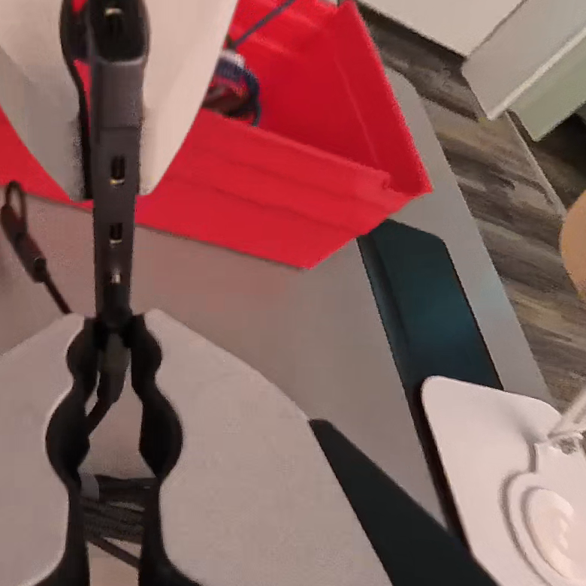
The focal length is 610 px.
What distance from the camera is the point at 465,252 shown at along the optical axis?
65.5cm

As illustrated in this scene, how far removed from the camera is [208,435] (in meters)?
0.09

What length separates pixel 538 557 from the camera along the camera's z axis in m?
0.44

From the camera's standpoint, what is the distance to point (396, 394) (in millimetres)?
461

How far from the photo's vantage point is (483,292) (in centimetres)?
62.8
